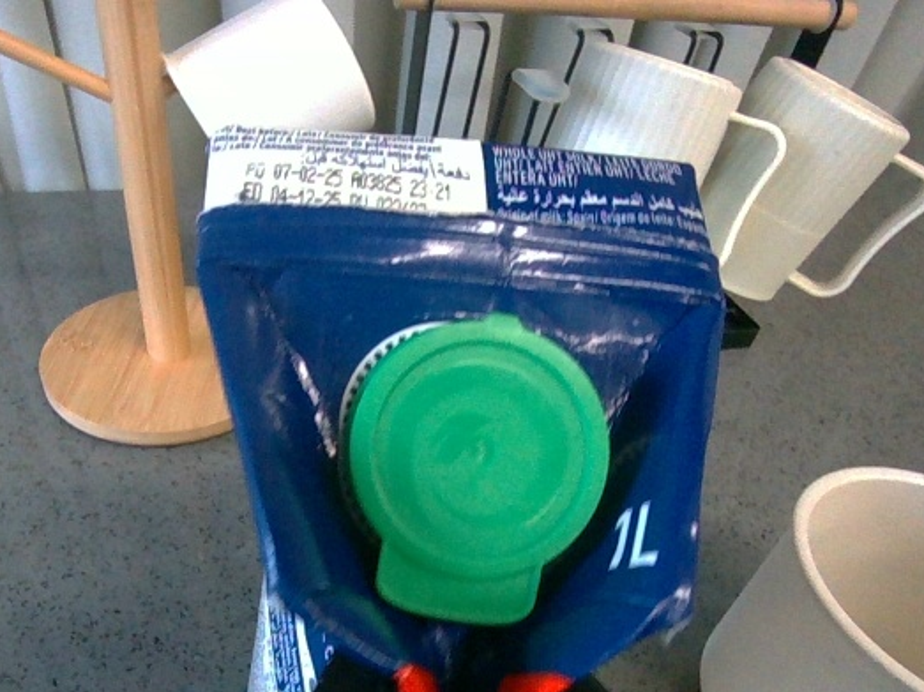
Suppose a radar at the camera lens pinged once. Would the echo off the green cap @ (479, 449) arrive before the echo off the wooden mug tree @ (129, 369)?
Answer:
yes
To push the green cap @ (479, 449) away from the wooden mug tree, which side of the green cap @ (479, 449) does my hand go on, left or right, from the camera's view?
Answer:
left
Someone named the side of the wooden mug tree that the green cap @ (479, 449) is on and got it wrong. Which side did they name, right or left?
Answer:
left
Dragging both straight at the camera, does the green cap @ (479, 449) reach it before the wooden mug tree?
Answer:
yes
